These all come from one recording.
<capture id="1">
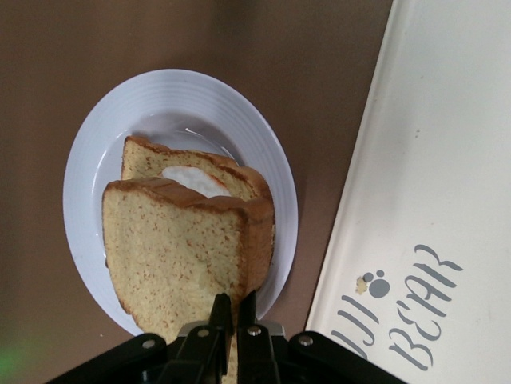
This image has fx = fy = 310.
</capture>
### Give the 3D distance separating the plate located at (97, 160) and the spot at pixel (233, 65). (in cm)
about 14.3 cm

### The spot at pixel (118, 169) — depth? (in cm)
about 26.5 cm

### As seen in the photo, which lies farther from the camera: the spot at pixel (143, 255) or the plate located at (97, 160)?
the plate located at (97, 160)

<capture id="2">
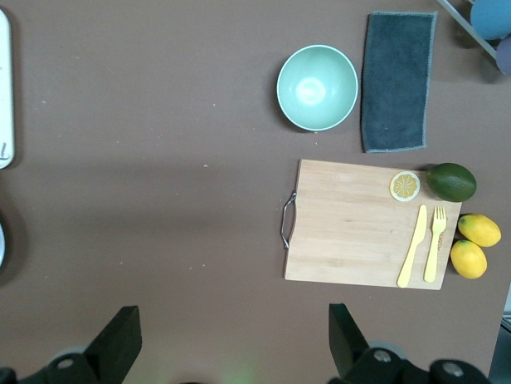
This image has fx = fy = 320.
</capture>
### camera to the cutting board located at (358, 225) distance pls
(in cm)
about 61.8 cm

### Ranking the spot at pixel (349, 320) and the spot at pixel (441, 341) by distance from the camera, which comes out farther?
the spot at pixel (441, 341)

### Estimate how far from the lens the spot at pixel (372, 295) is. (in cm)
about 65.7 cm

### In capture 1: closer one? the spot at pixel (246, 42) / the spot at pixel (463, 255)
the spot at pixel (463, 255)

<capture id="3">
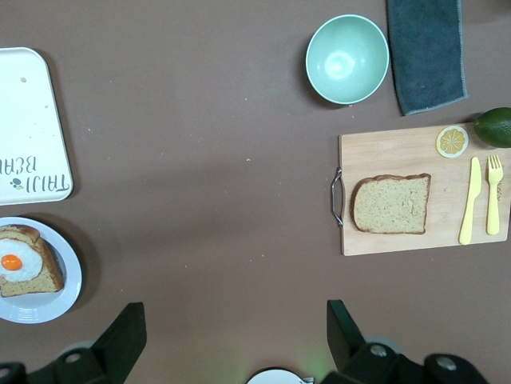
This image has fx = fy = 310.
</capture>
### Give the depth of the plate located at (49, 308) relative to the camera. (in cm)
about 60.7 cm

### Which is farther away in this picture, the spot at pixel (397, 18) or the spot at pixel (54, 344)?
the spot at pixel (54, 344)

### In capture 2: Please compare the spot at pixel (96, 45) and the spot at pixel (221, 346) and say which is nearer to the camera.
the spot at pixel (96, 45)

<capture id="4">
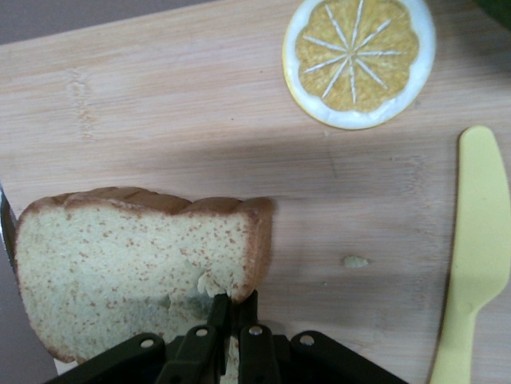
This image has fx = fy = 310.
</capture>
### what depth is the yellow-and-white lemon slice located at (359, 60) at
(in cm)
about 12.3 cm

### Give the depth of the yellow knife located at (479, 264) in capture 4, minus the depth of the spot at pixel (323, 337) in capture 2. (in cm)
-53.7 cm

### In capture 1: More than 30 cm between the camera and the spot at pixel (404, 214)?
no

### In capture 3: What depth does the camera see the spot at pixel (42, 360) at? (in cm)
about 66.6 cm

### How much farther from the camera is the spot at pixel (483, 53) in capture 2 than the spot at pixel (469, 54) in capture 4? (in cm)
45.6 cm

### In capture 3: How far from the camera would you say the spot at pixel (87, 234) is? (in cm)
about 60.0 cm

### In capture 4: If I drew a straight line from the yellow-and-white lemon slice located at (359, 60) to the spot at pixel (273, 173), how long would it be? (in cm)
about 6.0 cm

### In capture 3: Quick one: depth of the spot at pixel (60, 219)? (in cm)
about 59.2 cm

